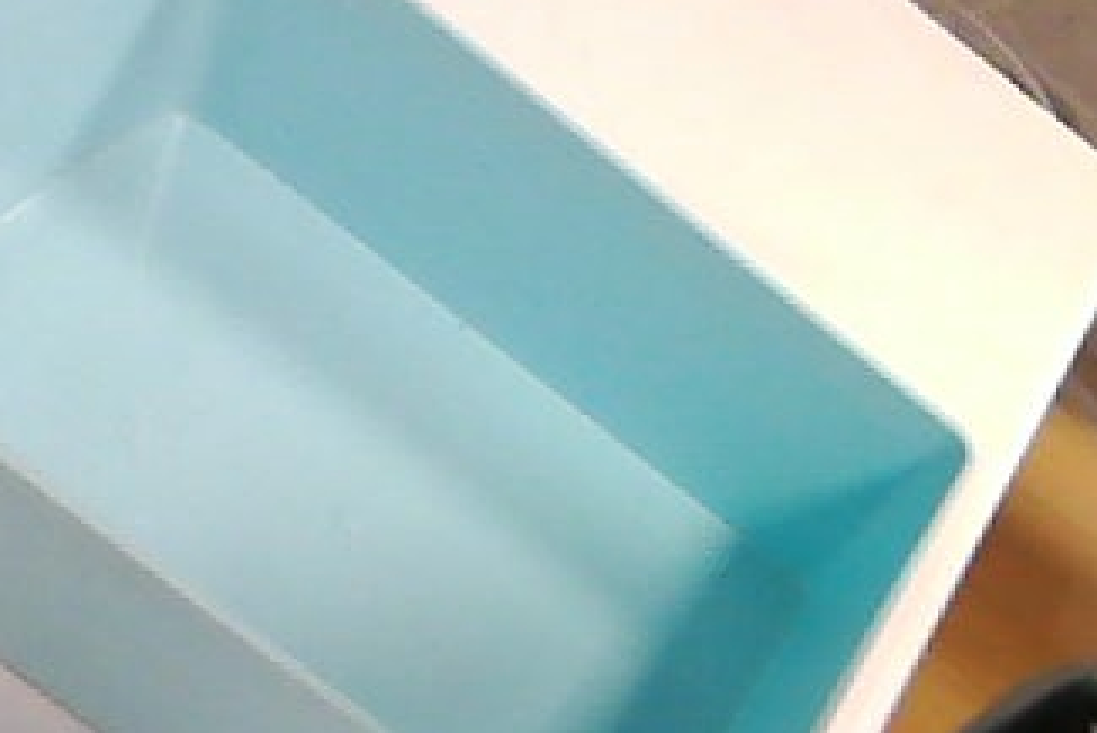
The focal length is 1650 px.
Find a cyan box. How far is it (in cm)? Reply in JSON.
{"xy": [163, 298], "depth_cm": 56.4}
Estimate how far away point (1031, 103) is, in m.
0.896
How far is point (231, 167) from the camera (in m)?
0.607
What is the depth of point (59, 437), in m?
0.520
